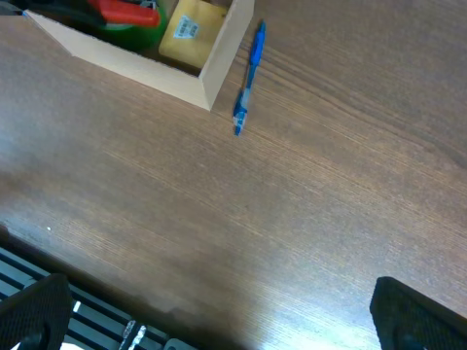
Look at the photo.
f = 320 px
To line the box at x=194, y=87 up with the gripper, the robot's other arm would have to move it in this image to the right.
Direction to move the gripper sideways, away from the blue pen at x=239, y=113: left.
